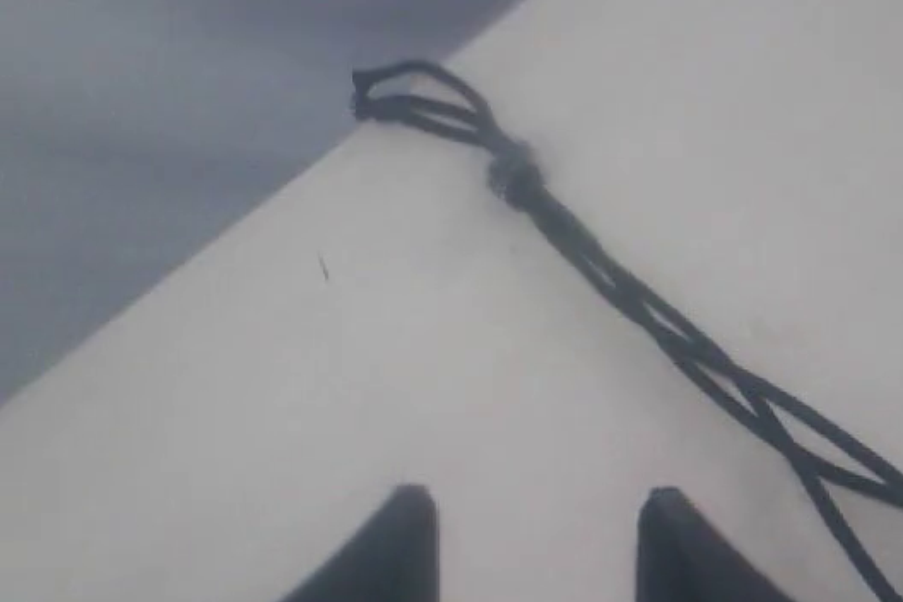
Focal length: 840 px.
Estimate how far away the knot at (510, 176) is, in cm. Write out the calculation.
Physical size ~ 3.0 cm
Opposite edges: (495, 192), (533, 155)
Apparent size = sqrt((533 - 495)**2 + (192 - 155)**2) = 53 px
Distance = focal length * physical size / apparent size = 840 * 3.0 / 53 = 47.5 cm
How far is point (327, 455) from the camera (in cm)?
44.1
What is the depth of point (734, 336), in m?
0.395
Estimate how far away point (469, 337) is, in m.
0.449
